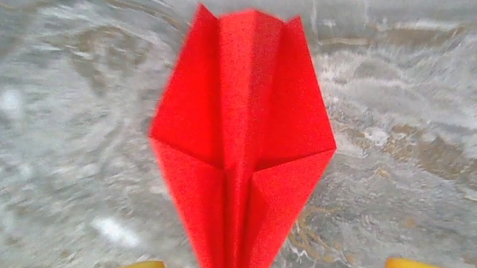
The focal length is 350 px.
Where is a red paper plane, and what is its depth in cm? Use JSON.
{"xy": [242, 138], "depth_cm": 20.7}
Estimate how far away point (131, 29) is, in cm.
24.3
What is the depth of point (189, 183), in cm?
21.3
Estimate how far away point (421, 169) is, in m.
0.250
